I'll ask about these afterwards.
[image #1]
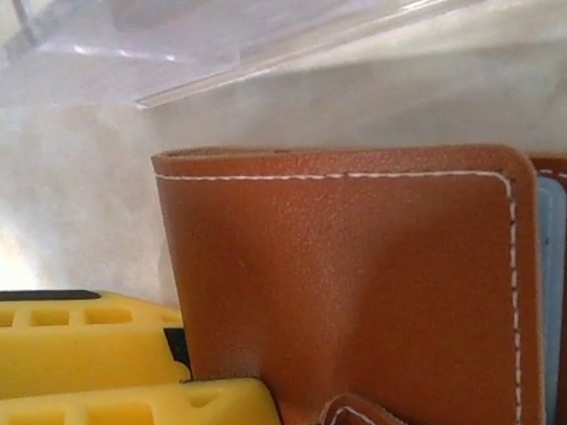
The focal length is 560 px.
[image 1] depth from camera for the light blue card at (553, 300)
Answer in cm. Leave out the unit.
7
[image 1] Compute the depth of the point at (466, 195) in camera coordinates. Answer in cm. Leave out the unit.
7
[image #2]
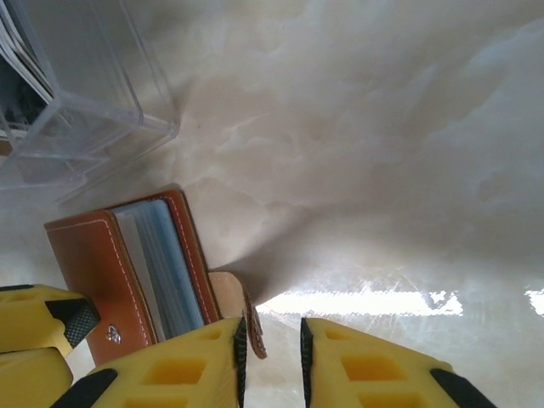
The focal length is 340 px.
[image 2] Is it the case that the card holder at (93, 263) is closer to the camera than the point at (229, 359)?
no
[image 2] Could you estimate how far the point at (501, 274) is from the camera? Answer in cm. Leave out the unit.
10
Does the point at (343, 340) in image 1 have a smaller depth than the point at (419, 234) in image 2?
yes
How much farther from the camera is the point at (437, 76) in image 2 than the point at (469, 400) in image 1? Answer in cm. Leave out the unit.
2
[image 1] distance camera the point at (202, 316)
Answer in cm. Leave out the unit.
11
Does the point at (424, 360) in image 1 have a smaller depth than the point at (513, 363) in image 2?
yes
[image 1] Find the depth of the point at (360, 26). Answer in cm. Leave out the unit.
9
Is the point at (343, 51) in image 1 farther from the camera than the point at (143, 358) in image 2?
yes
